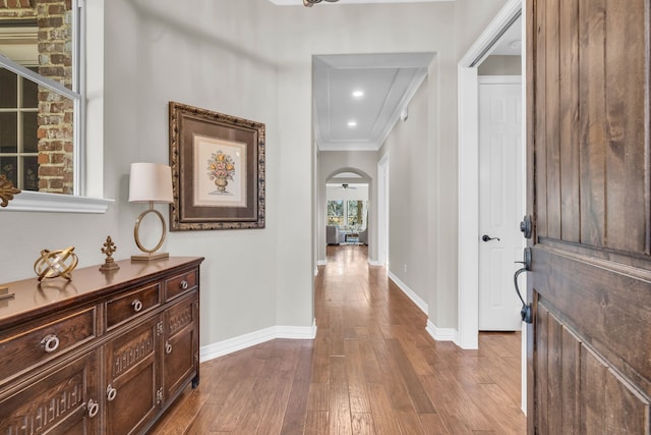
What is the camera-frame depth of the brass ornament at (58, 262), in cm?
137.4
